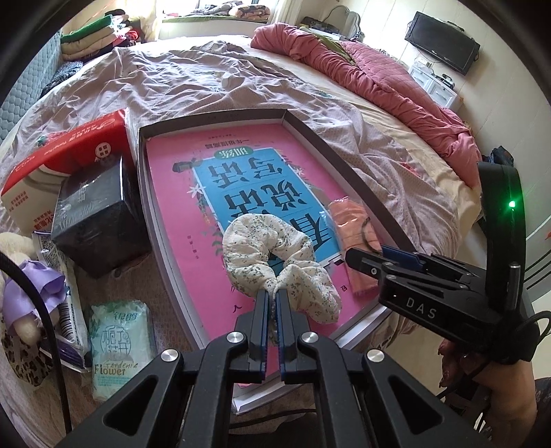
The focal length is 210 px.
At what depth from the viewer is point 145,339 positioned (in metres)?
0.112

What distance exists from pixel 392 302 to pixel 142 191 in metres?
0.204

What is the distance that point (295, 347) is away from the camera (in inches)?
2.84

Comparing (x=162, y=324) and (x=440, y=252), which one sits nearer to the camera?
(x=162, y=324)

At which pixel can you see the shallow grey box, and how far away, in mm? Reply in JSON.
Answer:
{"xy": [213, 119], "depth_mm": 250}

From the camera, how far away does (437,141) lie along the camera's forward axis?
0.500m

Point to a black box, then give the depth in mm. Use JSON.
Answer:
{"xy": [92, 213], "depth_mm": 107}

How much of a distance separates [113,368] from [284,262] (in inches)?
5.87

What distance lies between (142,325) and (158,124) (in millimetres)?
232

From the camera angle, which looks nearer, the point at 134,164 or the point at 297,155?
the point at 134,164

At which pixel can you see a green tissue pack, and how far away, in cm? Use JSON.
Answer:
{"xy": [116, 341], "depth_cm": 10.0}

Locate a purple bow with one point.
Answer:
(21, 296)

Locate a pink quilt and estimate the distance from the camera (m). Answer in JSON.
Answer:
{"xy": [379, 85], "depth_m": 0.537}

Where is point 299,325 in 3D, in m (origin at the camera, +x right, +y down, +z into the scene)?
(0.011, 0.037, 0.087)

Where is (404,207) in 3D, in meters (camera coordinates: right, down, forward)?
(0.188, -0.048, 0.260)

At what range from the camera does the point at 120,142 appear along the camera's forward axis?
141mm

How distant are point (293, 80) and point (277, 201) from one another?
52.5 centimetres

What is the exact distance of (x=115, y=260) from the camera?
14.9 centimetres

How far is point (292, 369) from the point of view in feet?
0.207

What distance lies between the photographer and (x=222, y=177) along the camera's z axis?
219 millimetres

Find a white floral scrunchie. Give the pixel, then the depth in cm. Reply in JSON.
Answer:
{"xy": [275, 255], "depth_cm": 16.6}

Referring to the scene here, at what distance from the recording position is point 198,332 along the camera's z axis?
133 mm

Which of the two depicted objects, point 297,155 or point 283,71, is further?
point 283,71
